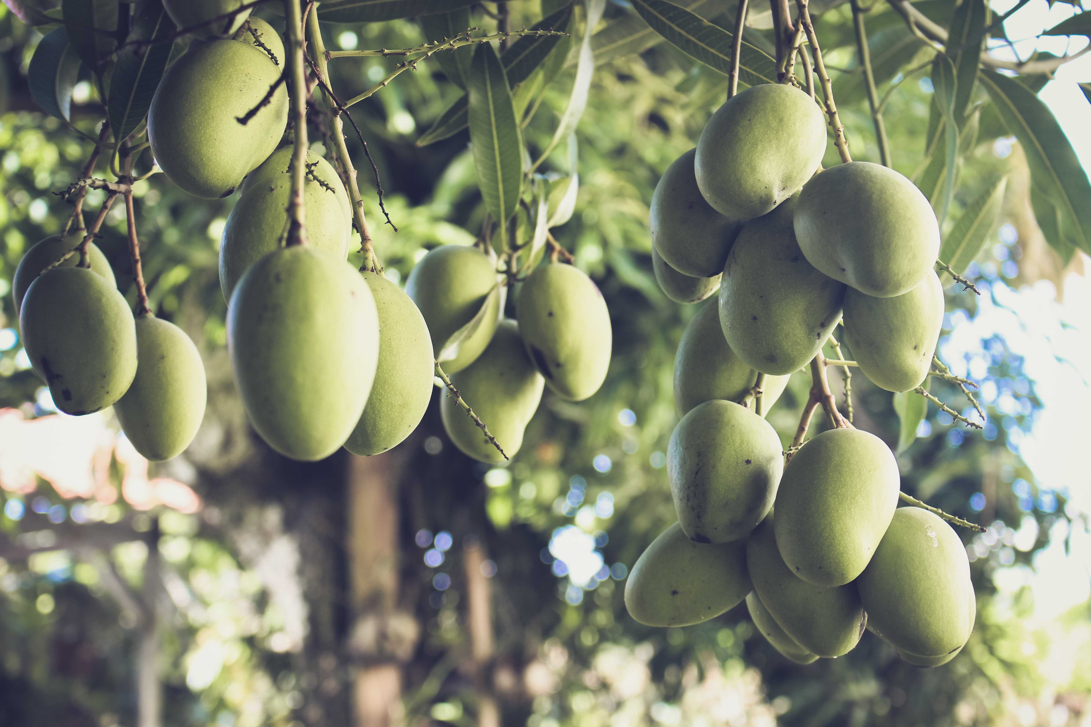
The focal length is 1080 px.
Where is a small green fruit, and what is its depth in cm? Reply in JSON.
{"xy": [722, 471], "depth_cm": 71.0}
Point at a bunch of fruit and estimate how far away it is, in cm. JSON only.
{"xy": [774, 329], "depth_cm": 69.3}
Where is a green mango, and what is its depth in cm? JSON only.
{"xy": [303, 350], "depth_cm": 53.8}
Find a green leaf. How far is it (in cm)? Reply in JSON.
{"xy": [495, 135], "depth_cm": 81.5}
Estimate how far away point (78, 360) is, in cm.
68.2
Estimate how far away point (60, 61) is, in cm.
84.8
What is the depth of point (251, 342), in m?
0.536
